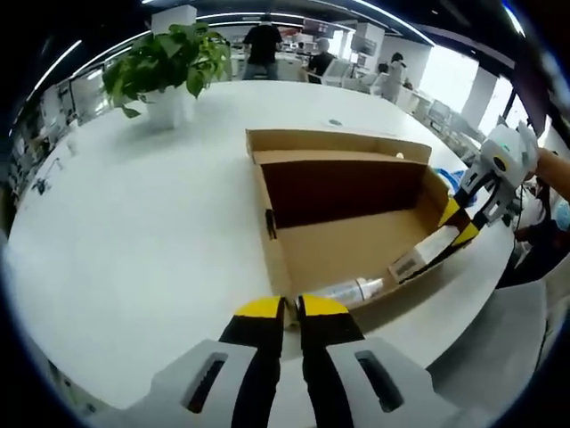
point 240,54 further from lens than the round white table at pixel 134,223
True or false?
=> True.
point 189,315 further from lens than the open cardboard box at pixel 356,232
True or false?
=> False.
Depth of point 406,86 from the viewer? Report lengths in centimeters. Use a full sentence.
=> The range from the camera to point 406,86 is 308.3 cm.
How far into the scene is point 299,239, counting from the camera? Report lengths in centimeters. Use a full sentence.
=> Point 299,239 lies at roughly 23.9 cm from the camera.
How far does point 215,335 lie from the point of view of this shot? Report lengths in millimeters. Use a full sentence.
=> In this image, the depth of point 215,335 is roughly 151 mm.
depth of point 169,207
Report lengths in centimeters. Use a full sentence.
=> The z-distance from the camera to point 169,207 is 24.4 cm.
